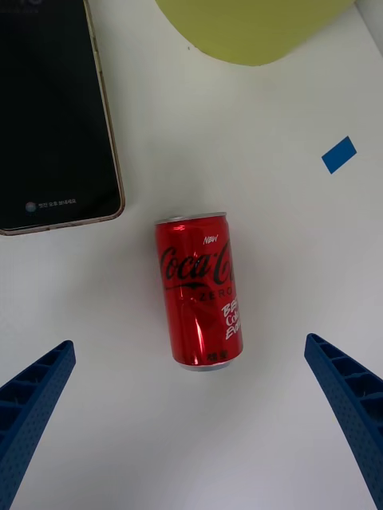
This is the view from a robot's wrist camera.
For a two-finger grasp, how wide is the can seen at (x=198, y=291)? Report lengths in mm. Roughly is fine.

49

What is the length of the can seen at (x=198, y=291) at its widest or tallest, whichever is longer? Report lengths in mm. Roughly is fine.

99

